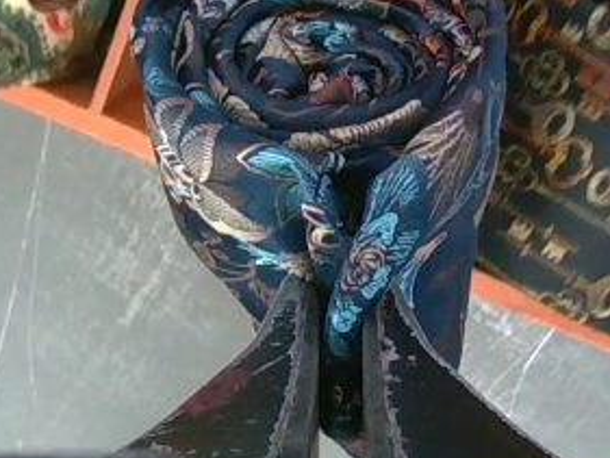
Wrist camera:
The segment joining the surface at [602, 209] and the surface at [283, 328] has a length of 10.9 cm.
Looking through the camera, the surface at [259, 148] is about 12.0 cm away.
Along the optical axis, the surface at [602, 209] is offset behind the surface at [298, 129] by 6.9 cm.
